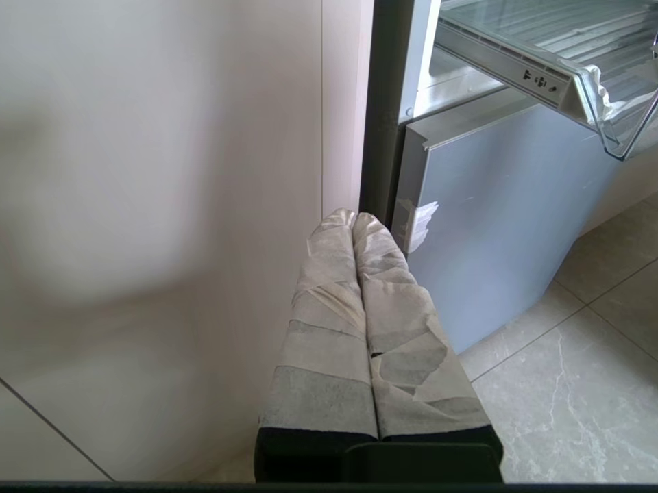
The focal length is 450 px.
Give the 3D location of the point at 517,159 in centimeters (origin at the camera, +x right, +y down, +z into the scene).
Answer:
(29.1, -13.6, 71.0)

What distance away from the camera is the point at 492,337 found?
1310 millimetres

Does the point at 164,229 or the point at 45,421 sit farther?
the point at 45,421

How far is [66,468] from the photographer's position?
0.70m

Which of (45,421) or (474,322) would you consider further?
(474,322)

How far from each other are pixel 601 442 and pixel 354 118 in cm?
105.2

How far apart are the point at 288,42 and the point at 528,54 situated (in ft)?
0.84

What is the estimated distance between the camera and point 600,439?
1122 mm

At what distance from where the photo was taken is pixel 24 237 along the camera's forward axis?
0.42m

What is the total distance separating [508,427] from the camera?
1136 millimetres

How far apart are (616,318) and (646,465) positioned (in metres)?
0.43

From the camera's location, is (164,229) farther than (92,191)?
Yes

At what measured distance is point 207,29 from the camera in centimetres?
40.1

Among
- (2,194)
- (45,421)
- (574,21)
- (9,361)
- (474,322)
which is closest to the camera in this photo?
(2,194)

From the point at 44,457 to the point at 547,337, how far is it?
1248mm

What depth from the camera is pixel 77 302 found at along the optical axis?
510 mm

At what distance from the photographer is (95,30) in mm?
351

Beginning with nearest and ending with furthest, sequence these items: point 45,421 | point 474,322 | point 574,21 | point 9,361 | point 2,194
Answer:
point 2,194 < point 9,361 < point 45,421 < point 574,21 < point 474,322

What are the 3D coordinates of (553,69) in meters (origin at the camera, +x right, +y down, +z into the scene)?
(0.232, -0.184, 0.476)

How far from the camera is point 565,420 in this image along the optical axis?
3.787 ft

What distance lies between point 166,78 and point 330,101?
0.652ft

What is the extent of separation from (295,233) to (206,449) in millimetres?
585

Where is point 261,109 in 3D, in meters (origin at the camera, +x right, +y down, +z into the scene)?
(-0.074, -0.150, 0.488)
